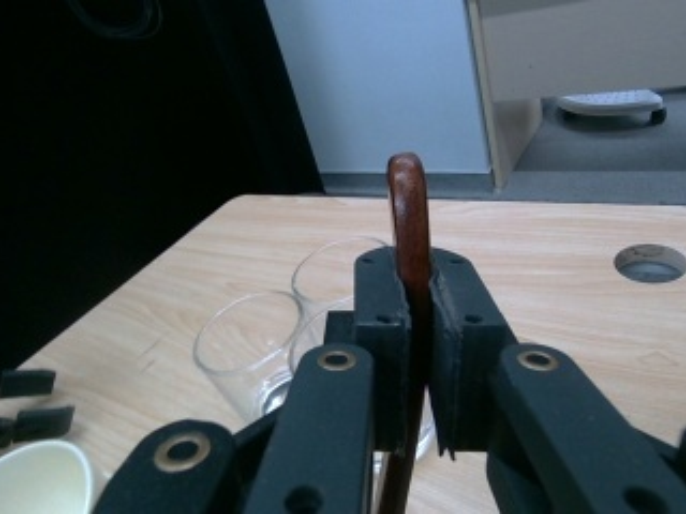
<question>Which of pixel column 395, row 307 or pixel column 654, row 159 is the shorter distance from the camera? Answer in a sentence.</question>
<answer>That would be pixel column 395, row 307.</answer>
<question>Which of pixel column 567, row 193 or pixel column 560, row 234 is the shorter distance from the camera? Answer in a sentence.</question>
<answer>That would be pixel column 560, row 234.</answer>
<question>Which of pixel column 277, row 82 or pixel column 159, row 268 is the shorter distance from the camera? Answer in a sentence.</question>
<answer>That would be pixel column 159, row 268.</answer>
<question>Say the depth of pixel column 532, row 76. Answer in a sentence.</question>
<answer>It's 1.37 m away.</answer>
